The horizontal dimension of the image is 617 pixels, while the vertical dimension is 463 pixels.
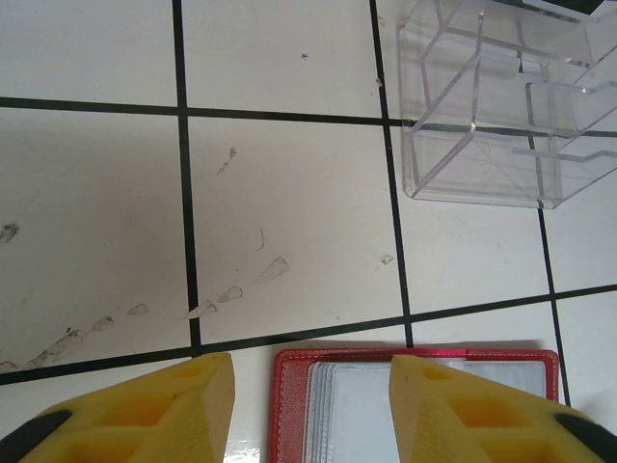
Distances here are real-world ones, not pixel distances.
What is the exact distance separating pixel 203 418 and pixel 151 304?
3.57 inches

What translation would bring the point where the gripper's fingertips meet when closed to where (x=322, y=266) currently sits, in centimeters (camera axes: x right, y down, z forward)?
(0.6, -1.9, 8.2)

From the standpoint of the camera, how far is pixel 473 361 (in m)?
0.187

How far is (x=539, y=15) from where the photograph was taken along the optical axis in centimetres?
24.3

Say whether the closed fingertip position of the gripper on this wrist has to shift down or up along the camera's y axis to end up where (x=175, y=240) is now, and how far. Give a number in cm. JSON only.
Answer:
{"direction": "up", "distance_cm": 3.1}

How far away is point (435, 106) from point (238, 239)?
5.11 inches

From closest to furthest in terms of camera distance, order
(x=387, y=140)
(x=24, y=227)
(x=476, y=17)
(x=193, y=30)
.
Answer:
1. (x=24, y=227)
2. (x=193, y=30)
3. (x=387, y=140)
4. (x=476, y=17)

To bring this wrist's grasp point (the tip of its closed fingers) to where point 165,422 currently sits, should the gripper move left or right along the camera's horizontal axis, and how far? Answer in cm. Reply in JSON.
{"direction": "left", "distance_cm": 2.4}

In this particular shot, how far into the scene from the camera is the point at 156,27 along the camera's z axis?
163mm

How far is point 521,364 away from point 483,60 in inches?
6.74

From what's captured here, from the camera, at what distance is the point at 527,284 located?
0.706ft

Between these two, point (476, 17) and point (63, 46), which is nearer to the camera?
point (63, 46)

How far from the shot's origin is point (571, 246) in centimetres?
23.0

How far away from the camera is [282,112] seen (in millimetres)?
178

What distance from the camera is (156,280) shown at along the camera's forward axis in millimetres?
152

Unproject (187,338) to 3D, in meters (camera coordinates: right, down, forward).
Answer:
(-0.048, 0.042, 0.153)

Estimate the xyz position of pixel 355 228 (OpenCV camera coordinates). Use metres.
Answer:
(0.023, -0.003, 0.183)

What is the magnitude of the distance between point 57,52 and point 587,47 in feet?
1.024

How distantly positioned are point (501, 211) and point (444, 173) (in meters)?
0.043

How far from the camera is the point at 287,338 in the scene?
0.546 feet

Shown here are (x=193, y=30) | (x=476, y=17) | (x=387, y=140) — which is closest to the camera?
(x=193, y=30)

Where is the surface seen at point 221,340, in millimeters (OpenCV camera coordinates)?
(-35, 44, 157)

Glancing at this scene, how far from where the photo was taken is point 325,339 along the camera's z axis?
0.172 metres

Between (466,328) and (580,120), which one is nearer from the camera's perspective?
(466,328)

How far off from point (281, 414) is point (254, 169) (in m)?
0.106

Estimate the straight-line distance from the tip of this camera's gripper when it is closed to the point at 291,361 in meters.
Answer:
0.069

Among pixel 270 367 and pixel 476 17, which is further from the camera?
pixel 476 17
